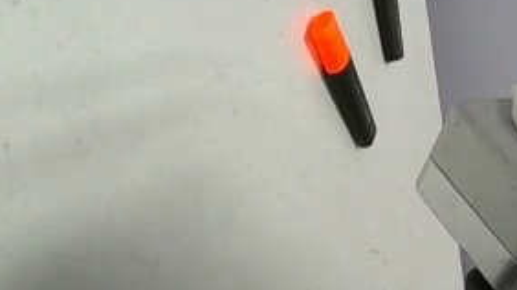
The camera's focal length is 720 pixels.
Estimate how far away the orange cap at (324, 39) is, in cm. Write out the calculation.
Real size ~ 3.9 cm
Endpoints: (315, 17), (338, 72)
Apparent size = sqrt((338 - 315)**2 + (72 - 17)**2) = 60 px
Distance = focal length * real size / apparent size = 720 * 3.9 / 60 = 46.8 cm
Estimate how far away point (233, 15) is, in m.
0.385
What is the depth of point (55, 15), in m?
0.271
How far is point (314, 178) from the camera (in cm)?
47.0
